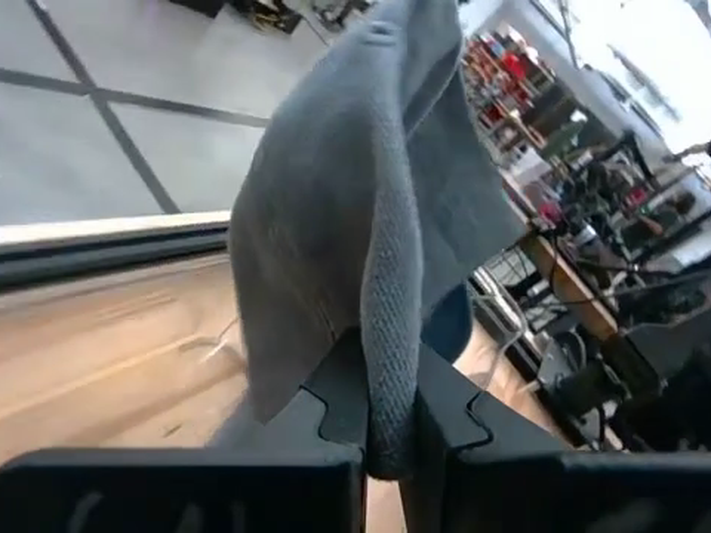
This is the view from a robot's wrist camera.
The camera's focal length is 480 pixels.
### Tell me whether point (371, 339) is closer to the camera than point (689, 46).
yes

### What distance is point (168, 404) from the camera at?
about 0.29 m

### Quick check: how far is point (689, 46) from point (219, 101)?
about 3.55 m

